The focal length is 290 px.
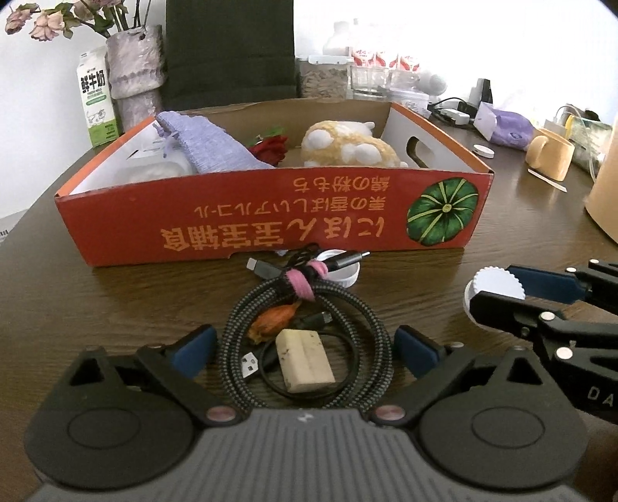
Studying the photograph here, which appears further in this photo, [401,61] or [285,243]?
[401,61]

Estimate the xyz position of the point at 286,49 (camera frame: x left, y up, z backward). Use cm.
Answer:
(3.9, 40.3, -44.9)

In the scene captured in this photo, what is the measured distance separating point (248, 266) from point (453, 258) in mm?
160

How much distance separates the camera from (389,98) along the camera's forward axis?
1.745ft

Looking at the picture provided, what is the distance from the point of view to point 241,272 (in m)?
0.201

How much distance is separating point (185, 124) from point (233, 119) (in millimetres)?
172

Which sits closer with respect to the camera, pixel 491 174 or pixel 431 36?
pixel 491 174

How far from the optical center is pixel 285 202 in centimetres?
17.6

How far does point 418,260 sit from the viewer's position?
8.32 inches

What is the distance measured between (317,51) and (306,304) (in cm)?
64.3

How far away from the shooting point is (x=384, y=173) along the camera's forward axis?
167mm

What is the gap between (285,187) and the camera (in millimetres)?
169

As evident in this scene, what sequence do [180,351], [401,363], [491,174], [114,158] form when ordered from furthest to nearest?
[114,158]
[491,174]
[401,363]
[180,351]

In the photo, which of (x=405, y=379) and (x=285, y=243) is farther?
(x=285, y=243)

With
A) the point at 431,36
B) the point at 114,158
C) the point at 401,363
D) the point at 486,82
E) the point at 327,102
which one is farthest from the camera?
the point at 486,82

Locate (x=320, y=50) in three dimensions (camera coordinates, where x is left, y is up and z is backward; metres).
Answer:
(-0.033, 0.493, -0.556)

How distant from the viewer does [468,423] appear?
1.91 inches

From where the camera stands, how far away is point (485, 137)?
50.3 cm

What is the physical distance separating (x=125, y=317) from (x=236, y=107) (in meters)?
0.291

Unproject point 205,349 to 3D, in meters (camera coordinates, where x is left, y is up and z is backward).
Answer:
(0.049, -0.044, -0.129)

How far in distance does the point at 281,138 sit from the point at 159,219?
0.172 metres

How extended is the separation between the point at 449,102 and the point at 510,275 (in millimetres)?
709

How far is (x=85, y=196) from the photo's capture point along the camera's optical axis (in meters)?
0.153
